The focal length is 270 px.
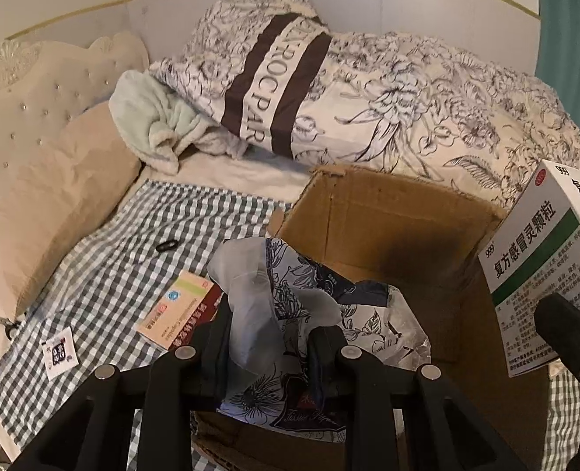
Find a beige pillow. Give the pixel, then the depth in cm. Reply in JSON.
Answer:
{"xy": [54, 206], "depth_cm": 33.1}

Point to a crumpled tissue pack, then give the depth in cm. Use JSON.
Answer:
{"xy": [277, 284], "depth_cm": 9.4}

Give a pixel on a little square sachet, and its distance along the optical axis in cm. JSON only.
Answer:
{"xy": [58, 352], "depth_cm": 23.5}

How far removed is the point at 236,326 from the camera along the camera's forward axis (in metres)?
0.087

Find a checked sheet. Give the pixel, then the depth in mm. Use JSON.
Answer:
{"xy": [111, 267], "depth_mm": 348}

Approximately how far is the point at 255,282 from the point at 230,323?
0.017 meters

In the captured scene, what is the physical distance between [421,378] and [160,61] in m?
0.698

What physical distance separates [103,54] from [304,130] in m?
1.274

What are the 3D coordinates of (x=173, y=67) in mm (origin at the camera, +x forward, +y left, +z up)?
(451, 237, 358)

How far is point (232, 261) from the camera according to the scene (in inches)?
3.99

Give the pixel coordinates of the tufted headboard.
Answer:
[15, 109]

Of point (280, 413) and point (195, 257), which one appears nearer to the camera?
point (280, 413)

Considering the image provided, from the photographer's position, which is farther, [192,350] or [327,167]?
[327,167]

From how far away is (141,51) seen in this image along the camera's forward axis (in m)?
1.081

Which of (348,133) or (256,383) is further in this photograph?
(348,133)

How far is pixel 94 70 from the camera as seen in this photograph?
2.768 ft

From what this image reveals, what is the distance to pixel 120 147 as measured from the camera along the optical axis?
474mm

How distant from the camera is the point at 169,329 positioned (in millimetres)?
268

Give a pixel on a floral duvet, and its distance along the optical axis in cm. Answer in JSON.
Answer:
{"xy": [408, 109], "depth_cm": 39.2}

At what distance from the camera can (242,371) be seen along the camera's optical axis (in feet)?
0.277

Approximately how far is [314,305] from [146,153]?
548 millimetres

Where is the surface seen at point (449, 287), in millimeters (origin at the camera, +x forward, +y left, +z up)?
(316, -218, -70)

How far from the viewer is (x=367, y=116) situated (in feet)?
1.277
